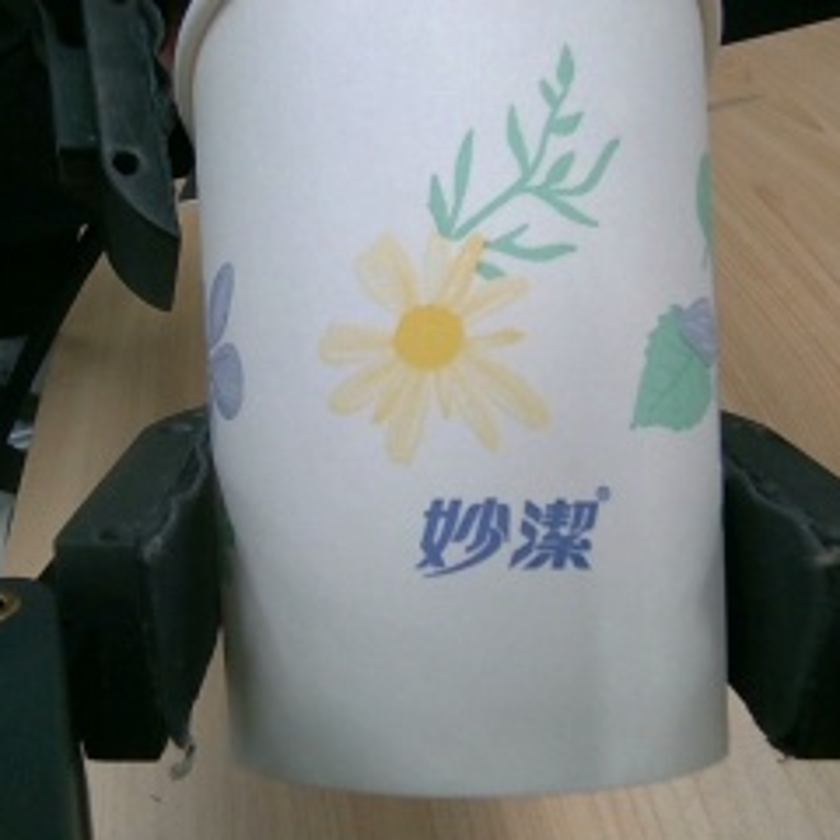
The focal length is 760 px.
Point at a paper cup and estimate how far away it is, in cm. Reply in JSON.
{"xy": [453, 148], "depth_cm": 7.0}
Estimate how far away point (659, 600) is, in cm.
7.4
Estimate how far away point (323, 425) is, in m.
0.074
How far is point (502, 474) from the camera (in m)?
0.071
